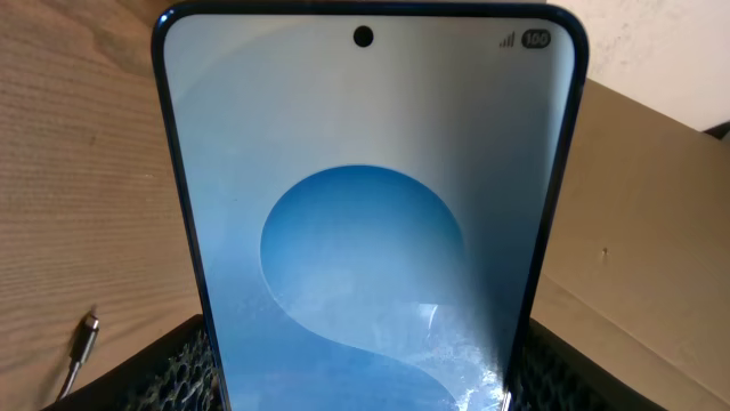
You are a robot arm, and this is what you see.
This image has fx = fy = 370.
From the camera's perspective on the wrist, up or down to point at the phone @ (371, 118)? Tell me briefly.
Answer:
The gripper should go up.
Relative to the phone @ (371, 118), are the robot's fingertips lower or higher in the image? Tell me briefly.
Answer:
In the image, the robot's fingertips appear lower than the phone @ (371, 118).
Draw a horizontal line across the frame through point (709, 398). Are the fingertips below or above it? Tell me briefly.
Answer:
The fingertips appear above point (709, 398) in the frame.
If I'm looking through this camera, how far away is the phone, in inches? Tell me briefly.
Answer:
Maybe 2.8 inches.
